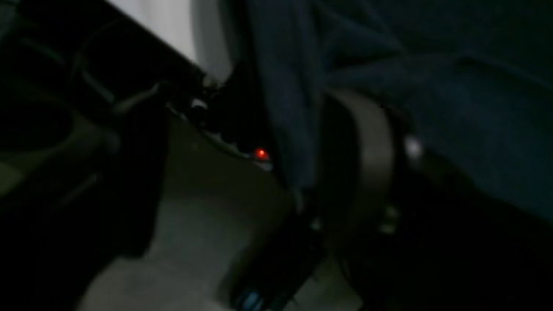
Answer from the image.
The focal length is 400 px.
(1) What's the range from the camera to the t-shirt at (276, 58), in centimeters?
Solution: The depth is 15.2 centimeters.
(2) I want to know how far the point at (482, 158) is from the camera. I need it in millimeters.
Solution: 180 millimeters, roughly.
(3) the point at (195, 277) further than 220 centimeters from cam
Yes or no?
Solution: No
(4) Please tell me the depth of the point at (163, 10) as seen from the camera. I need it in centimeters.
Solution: 15.9 centimeters or so.
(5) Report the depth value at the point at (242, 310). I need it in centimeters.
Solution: 101.1 centimeters from the camera.
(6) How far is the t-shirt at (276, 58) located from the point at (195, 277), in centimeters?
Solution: I get 96.4 centimeters.
